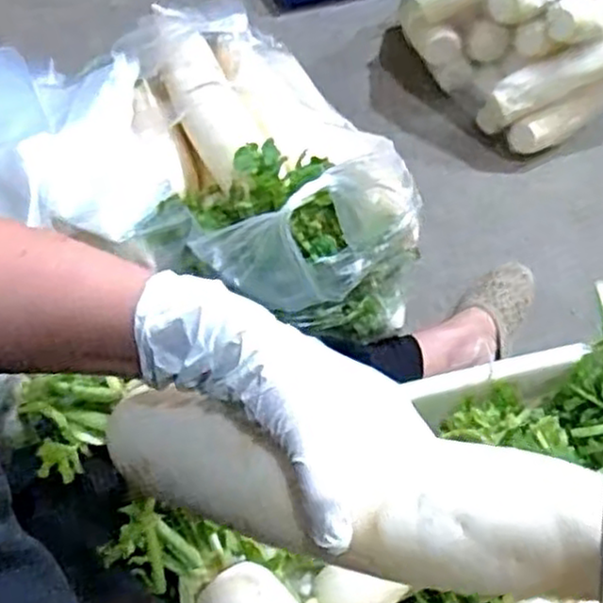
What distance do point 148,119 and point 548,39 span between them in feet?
2.128

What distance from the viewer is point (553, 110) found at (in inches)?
46.06

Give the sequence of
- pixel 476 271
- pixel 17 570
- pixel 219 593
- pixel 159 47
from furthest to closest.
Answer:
pixel 476 271, pixel 159 47, pixel 219 593, pixel 17 570

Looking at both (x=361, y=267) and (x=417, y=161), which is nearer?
(x=361, y=267)

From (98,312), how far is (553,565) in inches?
9.53

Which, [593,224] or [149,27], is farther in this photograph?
[593,224]

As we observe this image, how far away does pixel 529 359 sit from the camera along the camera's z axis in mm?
677

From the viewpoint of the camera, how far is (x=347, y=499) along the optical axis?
0.324 metres

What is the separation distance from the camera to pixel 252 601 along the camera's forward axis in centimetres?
49.2

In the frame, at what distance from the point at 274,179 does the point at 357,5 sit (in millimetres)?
916

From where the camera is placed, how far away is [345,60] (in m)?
1.362

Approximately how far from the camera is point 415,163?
116.1 centimetres

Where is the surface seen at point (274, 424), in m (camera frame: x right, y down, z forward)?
(-0.012, 0.058, 0.346)

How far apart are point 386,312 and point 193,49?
0.357 meters

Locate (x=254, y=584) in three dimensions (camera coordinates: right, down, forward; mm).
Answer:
(-31, 189, 497)

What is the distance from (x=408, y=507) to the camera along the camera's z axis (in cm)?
32.1

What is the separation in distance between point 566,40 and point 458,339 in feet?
1.710

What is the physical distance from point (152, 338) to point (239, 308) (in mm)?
46

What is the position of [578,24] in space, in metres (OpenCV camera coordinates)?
(0.412, -0.411, 1.060)

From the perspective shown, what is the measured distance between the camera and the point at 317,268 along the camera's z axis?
718mm

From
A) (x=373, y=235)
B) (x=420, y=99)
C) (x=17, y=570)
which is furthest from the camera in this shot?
(x=420, y=99)

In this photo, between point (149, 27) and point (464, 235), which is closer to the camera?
point (149, 27)

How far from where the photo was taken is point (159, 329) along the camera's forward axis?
368 millimetres
